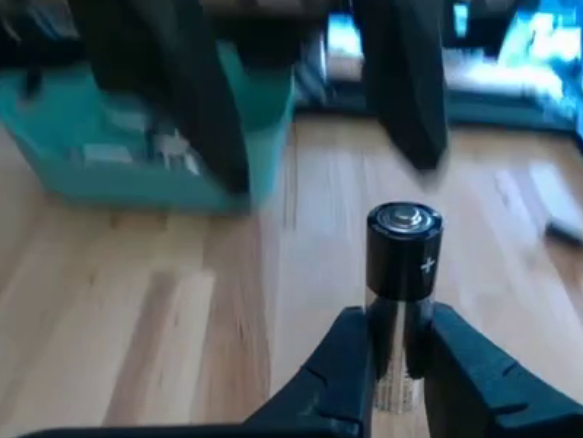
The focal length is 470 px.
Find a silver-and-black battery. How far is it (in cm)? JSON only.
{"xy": [405, 224], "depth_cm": 8.2}
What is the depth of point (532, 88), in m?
0.581
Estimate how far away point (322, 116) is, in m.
0.503
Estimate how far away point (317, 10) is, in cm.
15.2
